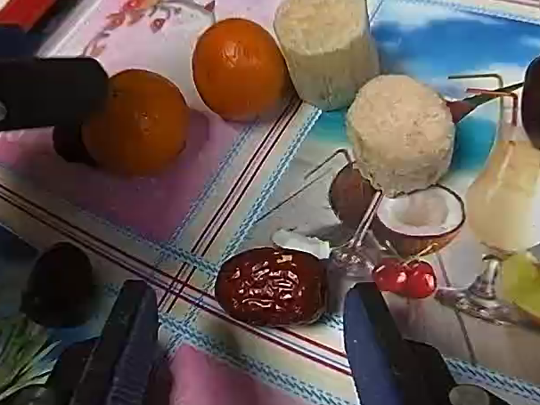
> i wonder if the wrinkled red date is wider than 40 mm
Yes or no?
No
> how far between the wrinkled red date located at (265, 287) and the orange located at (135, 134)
About 69 mm
